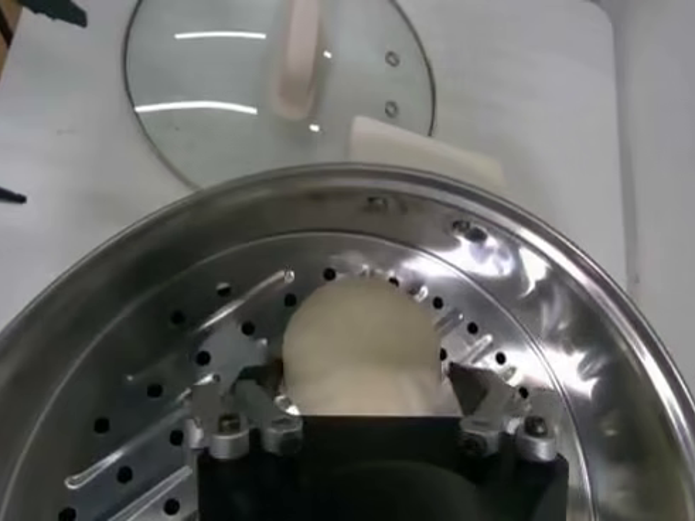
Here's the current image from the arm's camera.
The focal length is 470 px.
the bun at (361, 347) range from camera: 23.8 centimeters.
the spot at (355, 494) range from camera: 12.6 centimeters.
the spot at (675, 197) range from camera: 46.1 centimeters.
